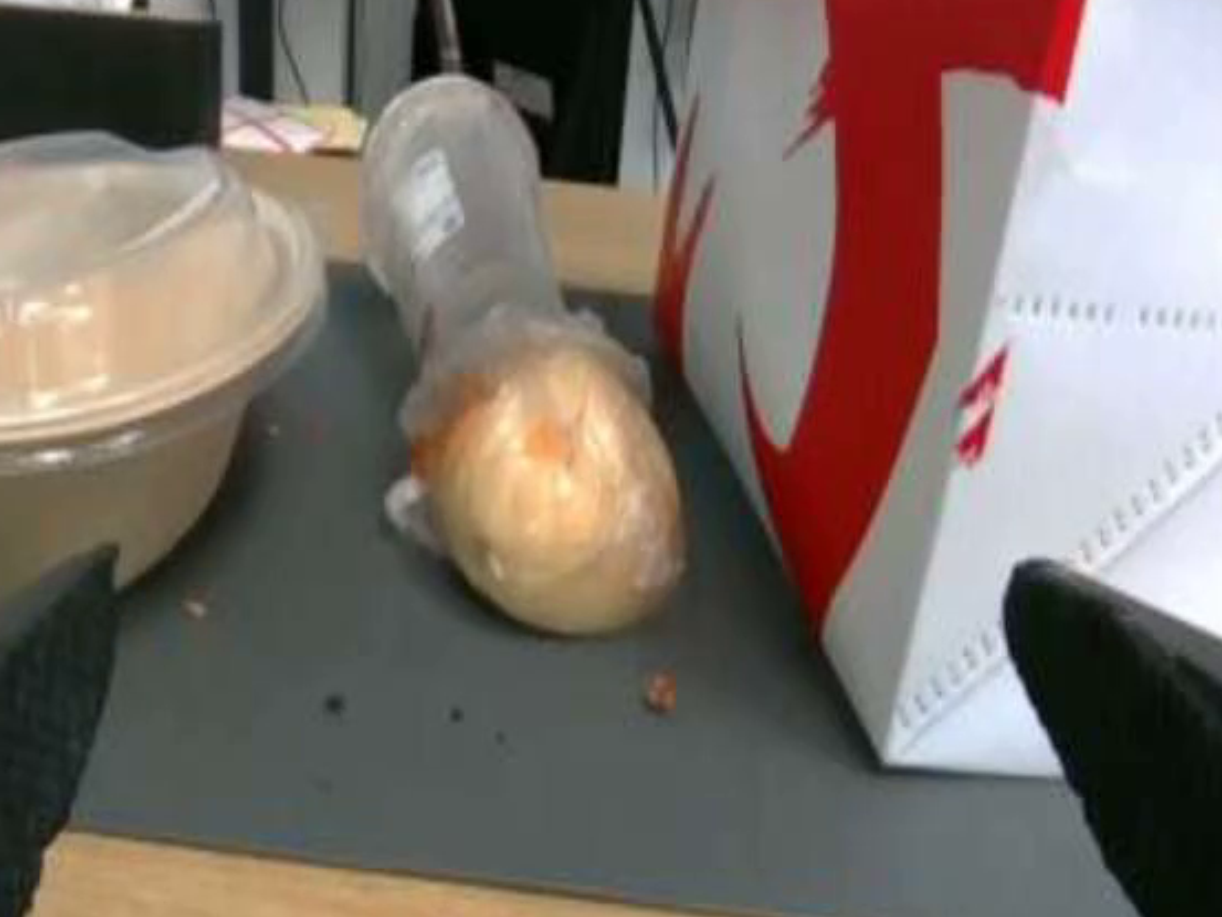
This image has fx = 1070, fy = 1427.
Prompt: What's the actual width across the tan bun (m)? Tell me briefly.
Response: That'd be about 0.069 m.

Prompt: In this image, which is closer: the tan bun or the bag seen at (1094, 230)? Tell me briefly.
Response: The closer one is the bag.

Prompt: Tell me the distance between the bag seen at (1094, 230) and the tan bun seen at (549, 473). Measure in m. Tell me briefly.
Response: Just about 0.146 m.

